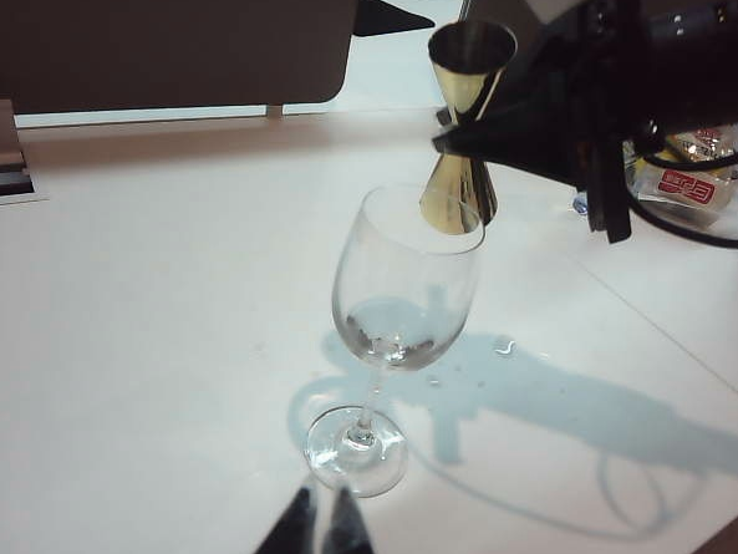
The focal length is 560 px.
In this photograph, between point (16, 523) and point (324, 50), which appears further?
point (324, 50)

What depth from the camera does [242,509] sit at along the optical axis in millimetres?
357

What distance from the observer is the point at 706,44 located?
0.817 ft

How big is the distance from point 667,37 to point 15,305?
1.566 feet

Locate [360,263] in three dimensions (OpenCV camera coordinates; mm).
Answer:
(-4, -7, 284)

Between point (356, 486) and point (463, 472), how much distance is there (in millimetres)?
81

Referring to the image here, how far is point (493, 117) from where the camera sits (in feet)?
0.98

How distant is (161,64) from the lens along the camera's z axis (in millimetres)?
669

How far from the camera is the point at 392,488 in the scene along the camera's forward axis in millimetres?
387

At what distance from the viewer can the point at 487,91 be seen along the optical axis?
0.948ft

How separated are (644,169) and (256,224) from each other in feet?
1.63

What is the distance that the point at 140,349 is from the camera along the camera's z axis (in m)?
0.44

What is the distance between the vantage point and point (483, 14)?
870 millimetres

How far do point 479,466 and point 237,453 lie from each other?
0.575 ft

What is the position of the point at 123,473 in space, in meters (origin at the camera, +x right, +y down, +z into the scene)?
(-0.155, 0.125, 0.362)

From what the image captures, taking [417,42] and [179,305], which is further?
[417,42]

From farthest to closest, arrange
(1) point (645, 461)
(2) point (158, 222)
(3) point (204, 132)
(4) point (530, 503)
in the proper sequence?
(3) point (204, 132)
(2) point (158, 222)
(1) point (645, 461)
(4) point (530, 503)

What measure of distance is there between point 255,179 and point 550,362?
0.39 m

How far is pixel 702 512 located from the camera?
16.48 inches

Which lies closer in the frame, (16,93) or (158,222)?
(158,222)

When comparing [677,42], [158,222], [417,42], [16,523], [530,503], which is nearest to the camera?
[677,42]

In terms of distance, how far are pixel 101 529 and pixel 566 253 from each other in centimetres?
55.0

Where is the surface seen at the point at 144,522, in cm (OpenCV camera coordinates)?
(-13.4, 14.7, 34.1)
